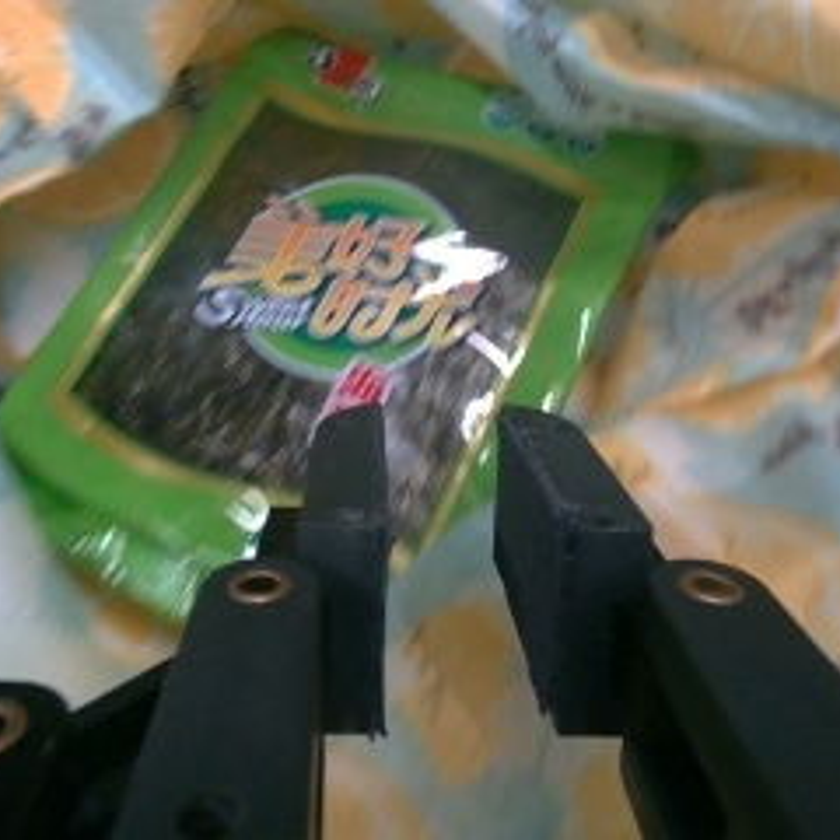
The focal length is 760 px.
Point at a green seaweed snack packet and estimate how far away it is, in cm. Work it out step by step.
Position in the image: (376, 246)
Endpoints: (144, 599), (500, 92)
Span in the image = √((500 − 144)² + (599 − 92)²) = 620 px
Real span ≈ 13.5 cm
Depth = focal length × real span / span in the image = 760 × 13.5 / 620 = 16.5 cm
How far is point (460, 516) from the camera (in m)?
0.139
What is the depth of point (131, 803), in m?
0.049
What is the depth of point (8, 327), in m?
0.186
